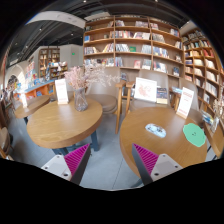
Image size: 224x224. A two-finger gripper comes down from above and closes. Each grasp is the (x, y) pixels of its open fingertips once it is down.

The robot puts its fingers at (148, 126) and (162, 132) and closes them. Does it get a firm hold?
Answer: No

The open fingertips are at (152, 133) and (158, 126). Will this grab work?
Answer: Yes

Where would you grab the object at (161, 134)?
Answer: [[148, 131], [157, 124]]

